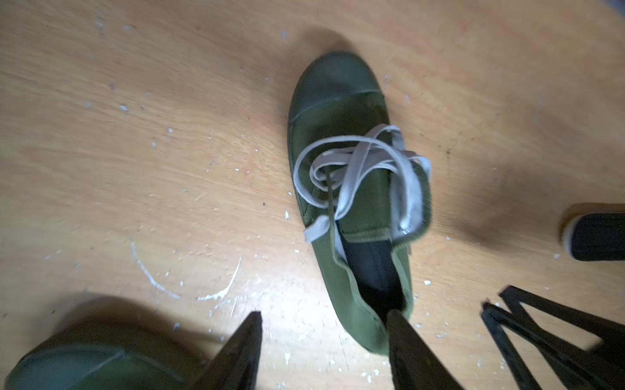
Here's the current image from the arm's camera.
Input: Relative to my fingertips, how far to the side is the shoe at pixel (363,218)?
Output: Right: 3.6 cm
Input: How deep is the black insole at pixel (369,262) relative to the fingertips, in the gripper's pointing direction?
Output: Around 8.0 cm
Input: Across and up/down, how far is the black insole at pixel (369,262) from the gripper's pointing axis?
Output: Right: 4.4 cm, then down: 4.2 cm
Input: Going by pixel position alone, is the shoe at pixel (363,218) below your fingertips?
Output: No
